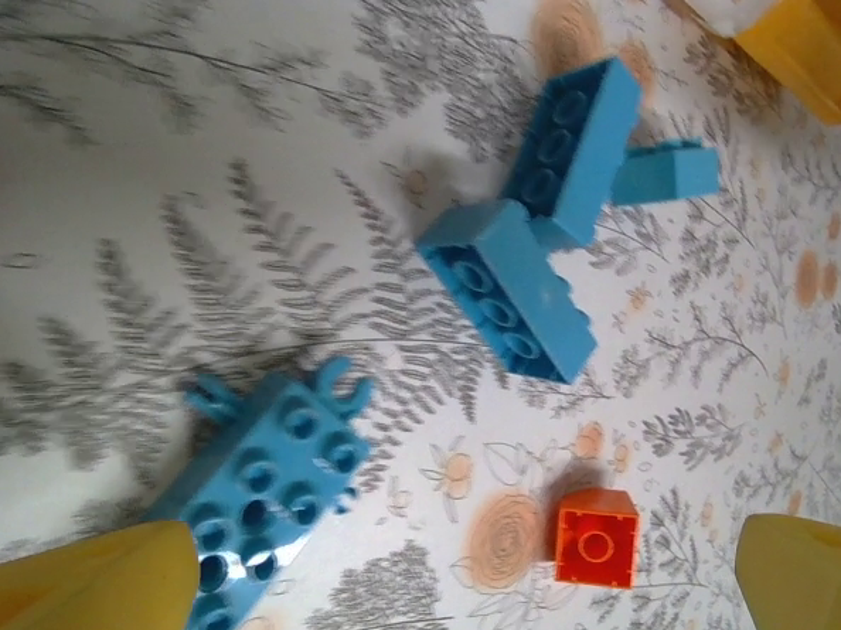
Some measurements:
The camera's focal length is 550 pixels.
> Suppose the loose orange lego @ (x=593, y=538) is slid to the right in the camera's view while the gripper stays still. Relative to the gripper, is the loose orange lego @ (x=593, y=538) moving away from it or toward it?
away from it
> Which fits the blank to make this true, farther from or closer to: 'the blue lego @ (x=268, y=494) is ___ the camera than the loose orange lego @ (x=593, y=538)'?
closer to
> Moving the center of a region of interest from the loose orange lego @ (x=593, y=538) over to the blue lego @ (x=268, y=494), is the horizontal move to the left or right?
left
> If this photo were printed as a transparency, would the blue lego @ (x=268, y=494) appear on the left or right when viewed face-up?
left
